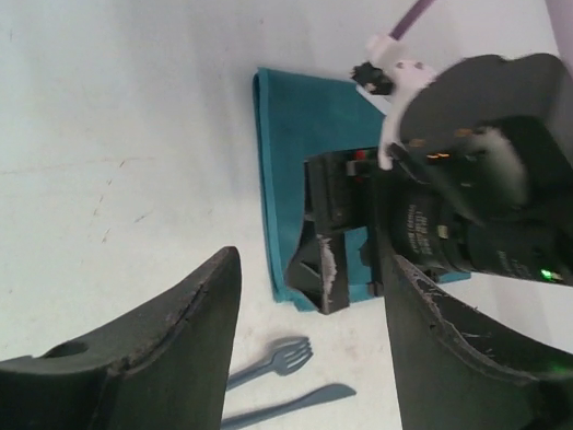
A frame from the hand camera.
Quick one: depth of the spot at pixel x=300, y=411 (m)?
0.434 metres.
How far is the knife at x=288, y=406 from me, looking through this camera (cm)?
42.6 centimetres.
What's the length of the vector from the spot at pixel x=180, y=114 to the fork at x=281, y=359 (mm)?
241 millimetres.
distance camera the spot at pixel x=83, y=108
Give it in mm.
393 millimetres.
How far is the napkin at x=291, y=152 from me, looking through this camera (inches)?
18.8 inches.
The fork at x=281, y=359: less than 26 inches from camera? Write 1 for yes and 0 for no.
1
